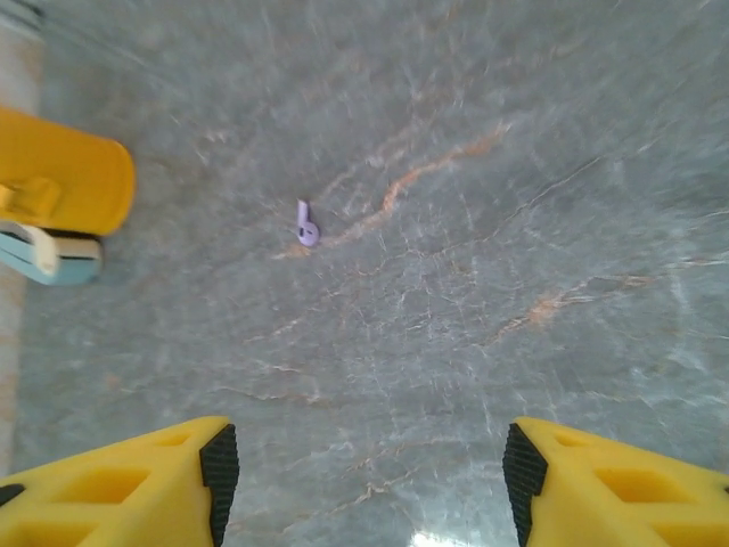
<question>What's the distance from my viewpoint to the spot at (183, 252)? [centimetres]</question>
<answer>37.1 centimeters.</answer>
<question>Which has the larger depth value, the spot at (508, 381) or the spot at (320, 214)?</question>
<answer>The spot at (320, 214).</answer>
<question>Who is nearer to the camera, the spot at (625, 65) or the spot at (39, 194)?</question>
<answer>The spot at (625, 65).</answer>
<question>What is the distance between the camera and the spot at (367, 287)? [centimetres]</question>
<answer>28.7 centimeters.</answer>
